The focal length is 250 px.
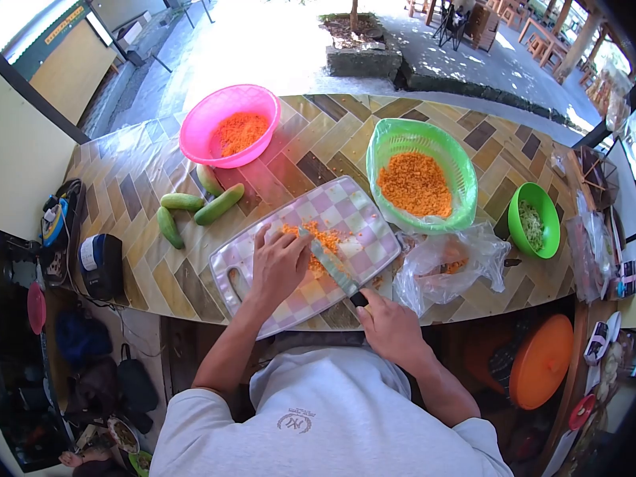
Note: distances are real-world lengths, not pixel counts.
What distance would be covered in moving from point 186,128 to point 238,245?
1.073 feet

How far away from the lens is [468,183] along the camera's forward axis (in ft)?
1.347

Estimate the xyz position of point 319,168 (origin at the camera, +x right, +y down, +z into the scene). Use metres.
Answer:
(0.004, -0.160, 0.542)

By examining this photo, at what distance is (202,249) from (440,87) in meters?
2.655

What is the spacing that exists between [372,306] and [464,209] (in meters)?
0.241

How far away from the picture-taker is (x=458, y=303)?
0.460 m

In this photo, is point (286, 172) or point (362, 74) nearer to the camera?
point (286, 172)

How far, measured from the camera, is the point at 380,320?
335 millimetres

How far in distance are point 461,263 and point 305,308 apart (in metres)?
0.348

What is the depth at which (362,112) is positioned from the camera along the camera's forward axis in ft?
1.913

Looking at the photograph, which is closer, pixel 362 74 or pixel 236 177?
pixel 236 177

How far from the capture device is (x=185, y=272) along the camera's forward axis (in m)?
0.485

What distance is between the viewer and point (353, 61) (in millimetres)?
1721

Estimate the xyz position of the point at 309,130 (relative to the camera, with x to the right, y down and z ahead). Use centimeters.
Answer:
(-1.7, -26.9, 56.7)

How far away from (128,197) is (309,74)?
6.632ft

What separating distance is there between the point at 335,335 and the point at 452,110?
0.715 meters

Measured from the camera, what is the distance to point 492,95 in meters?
1.988

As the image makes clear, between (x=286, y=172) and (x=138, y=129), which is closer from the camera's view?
(x=286, y=172)

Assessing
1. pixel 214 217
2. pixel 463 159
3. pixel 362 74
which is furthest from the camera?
pixel 362 74

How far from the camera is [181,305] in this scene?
0.467m

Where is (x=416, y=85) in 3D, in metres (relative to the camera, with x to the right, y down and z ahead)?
(1.049, -1.558, 2.016)

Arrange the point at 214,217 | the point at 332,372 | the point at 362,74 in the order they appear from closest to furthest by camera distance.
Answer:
the point at 332,372 → the point at 214,217 → the point at 362,74

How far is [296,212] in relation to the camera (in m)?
0.502
